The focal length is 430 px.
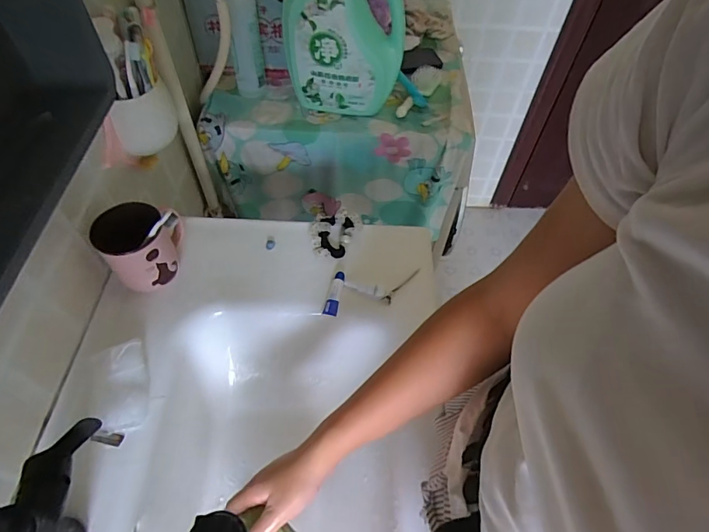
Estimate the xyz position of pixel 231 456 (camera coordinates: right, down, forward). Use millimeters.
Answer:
(-172, 266, 606)

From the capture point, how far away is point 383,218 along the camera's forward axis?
1061mm

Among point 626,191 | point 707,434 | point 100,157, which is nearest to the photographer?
point 707,434

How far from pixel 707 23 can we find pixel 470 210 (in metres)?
1.76

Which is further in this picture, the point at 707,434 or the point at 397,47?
the point at 397,47

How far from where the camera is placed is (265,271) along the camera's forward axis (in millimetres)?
657

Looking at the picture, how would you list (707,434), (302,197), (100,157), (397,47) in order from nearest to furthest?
(707,434)
(100,157)
(397,47)
(302,197)

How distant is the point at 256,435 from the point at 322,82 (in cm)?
65.0

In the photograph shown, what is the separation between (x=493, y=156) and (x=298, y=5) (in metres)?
1.09

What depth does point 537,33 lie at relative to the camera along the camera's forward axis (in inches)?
50.22

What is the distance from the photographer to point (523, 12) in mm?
1234

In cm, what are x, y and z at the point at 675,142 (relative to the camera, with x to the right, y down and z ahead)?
(13.4, -5.1, 18.1)

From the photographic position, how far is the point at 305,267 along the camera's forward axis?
2.160 feet

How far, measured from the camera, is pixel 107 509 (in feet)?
1.55

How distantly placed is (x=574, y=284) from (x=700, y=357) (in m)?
0.07

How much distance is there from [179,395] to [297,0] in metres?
0.66

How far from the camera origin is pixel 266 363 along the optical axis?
634 millimetres

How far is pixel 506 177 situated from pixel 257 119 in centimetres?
118.8

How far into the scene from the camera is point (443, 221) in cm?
107.4

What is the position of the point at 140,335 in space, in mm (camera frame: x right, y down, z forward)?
(-279, 91, 567)

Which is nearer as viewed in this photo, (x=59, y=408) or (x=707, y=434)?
(x=707, y=434)

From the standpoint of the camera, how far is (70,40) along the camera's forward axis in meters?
0.43

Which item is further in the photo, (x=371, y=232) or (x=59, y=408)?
(x=371, y=232)
